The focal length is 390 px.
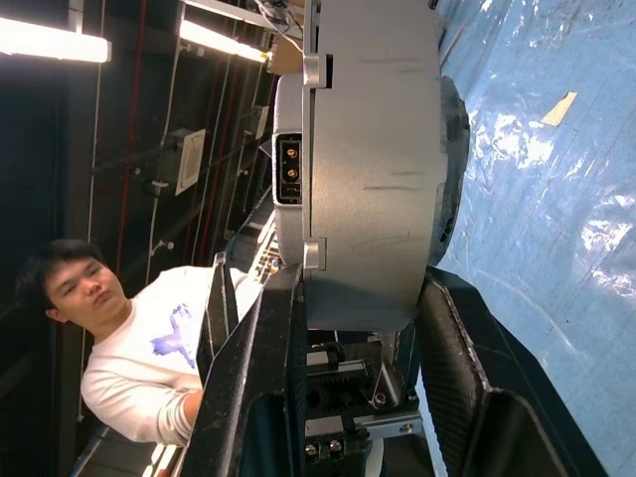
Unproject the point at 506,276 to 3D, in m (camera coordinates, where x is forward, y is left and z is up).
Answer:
(0.288, -0.143, -0.028)

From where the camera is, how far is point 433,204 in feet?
0.255

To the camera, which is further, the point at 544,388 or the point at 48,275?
the point at 48,275

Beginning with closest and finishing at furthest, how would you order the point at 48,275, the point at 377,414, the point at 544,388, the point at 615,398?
the point at 544,388 → the point at 377,414 → the point at 615,398 → the point at 48,275

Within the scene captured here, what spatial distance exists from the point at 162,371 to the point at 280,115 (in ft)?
3.353

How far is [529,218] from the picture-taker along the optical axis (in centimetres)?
28.1

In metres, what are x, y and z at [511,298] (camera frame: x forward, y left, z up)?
(0.273, -0.139, -0.042)

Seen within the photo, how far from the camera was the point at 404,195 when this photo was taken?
0.078 meters

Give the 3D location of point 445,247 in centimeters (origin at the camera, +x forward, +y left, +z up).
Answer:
(9.4, -3.2, -0.2)

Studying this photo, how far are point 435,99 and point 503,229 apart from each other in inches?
10.45

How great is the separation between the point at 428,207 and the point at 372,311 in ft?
0.089

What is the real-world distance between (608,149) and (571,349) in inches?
4.63

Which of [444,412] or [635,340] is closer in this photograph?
[444,412]

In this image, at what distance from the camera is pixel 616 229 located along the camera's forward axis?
0.661ft

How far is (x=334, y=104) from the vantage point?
7.9 cm

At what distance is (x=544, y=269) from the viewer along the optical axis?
248mm

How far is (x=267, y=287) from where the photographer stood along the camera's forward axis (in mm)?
80

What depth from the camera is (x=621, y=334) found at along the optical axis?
0.589ft

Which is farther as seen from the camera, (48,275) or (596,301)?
(48,275)

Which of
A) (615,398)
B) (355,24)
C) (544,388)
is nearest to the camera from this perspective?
(544,388)

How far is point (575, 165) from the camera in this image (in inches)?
9.75

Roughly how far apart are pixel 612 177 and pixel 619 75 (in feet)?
0.230

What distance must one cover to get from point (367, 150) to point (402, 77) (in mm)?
17
